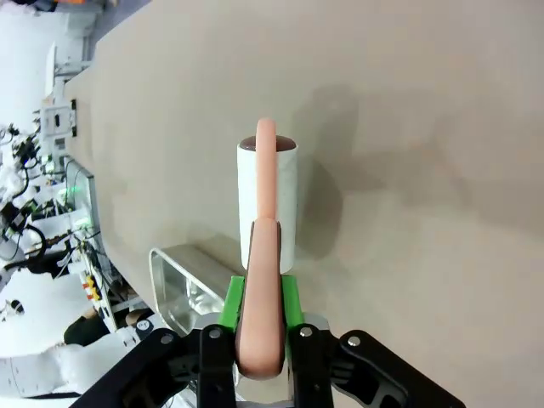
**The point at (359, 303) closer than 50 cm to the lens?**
Yes

